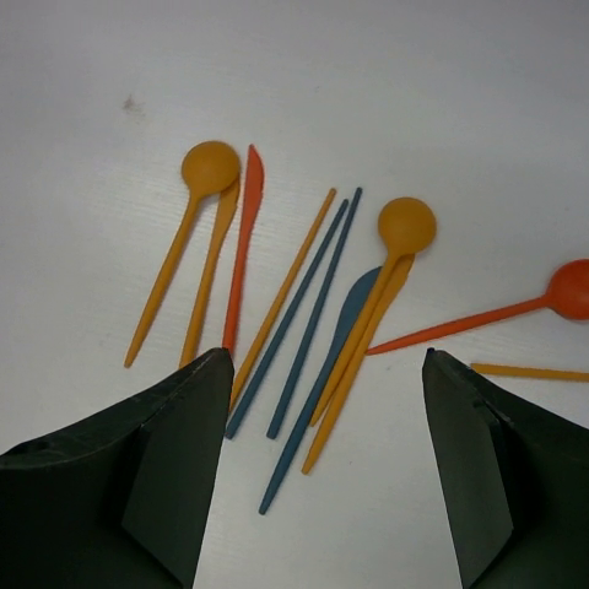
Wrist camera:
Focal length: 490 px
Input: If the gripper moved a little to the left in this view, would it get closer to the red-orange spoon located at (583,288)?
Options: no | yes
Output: no
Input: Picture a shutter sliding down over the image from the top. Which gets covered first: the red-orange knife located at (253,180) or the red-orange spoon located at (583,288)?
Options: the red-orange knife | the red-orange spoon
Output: the red-orange knife
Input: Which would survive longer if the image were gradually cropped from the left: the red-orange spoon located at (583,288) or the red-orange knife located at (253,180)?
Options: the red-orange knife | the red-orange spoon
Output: the red-orange spoon
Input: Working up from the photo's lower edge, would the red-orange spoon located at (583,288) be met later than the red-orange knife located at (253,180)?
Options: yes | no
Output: no
